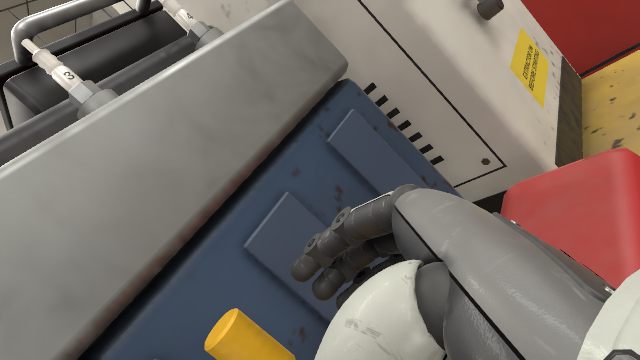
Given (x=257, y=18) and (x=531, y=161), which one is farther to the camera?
(x=531, y=161)

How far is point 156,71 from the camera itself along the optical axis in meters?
0.347

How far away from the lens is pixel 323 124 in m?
0.333

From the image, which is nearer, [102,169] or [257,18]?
[102,169]

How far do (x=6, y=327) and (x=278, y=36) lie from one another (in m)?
0.284

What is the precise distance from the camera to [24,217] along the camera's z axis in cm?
17.8

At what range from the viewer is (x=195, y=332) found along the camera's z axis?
0.210 m

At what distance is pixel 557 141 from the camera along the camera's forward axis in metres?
0.484

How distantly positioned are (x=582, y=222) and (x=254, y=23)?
32.9cm

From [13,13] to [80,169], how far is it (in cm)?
524.3

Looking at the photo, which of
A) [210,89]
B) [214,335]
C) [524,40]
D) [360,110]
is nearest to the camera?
[214,335]

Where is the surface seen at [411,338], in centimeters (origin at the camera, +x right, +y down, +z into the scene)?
(1.8, 3.2, 7.0)

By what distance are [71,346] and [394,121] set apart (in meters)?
0.437

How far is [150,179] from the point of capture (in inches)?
8.59

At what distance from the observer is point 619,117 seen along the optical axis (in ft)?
1.768

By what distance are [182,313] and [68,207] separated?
0.087 metres

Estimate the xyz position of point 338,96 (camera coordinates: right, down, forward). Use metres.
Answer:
(0.019, -0.087, 0.362)

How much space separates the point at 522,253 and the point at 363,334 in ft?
0.117

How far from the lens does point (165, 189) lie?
0.725ft

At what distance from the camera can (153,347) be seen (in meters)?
0.196

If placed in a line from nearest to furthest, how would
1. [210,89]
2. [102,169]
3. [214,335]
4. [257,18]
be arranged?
[214,335], [102,169], [210,89], [257,18]

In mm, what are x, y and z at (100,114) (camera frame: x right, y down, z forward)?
(-137, -41, 217)
